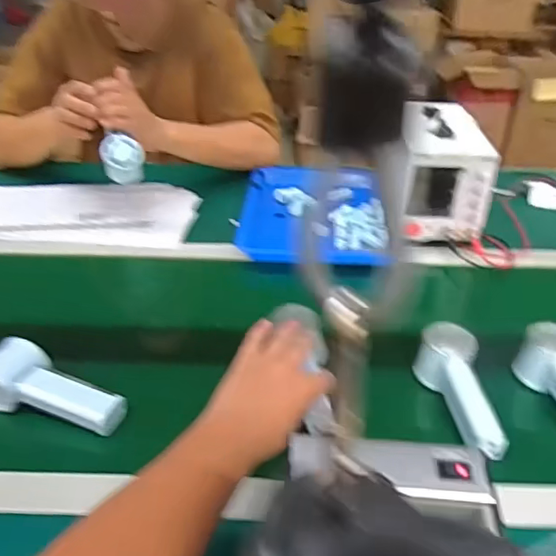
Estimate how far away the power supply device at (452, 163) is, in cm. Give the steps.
Edges: (453, 102), (454, 241)
True span ≈ 23.3 cm
Apparent span = √((454 - 453)² + (241 - 102)²) = 139 px
Focal length ≈ 550 px
Depth = focal length · true span / apparent span = 550 · 23.3 / 139 = 92.2 cm
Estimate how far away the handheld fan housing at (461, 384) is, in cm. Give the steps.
Edges: (447, 321), (491, 460)
True span ≈ 14.8 cm
Apparent span = √((491 - 447)² + (460 - 321)²) = 146 px
Depth = focal length · true span / apparent span = 550 · 14.8 / 146 = 55.8 cm
